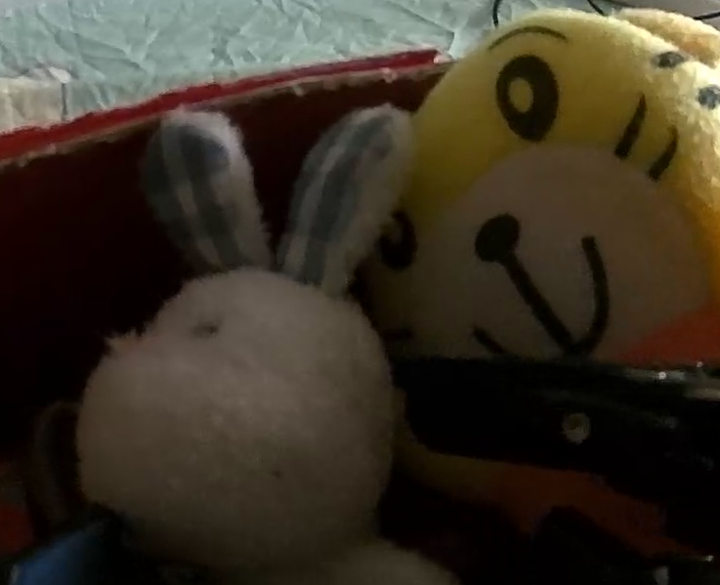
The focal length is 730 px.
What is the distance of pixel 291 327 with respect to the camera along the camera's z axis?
15.4cm

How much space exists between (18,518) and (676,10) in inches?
23.40

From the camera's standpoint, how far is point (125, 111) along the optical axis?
0.578ft

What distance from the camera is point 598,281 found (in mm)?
147

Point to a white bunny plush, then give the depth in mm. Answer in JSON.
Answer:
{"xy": [239, 411], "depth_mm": 137}

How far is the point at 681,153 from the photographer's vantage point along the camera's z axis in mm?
134

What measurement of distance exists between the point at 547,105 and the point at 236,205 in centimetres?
7.8

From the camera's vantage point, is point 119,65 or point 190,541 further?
point 119,65

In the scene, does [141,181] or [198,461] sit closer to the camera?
[198,461]

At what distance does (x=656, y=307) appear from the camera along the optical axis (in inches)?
5.57

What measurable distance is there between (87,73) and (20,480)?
0.986ft

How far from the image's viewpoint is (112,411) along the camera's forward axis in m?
0.140

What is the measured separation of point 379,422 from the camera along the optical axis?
15.3cm

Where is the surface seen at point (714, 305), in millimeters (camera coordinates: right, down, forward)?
(73, 2, 136)

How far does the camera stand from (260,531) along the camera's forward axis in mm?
136

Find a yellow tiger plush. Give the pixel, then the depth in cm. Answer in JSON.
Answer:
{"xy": [601, 216], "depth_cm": 14.5}

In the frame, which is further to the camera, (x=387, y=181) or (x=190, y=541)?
(x=387, y=181)

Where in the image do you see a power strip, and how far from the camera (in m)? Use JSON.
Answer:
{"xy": [707, 2], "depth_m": 0.532}

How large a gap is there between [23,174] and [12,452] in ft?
0.300

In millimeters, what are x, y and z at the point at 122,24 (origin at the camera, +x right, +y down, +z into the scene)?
(-162, -187, 458)
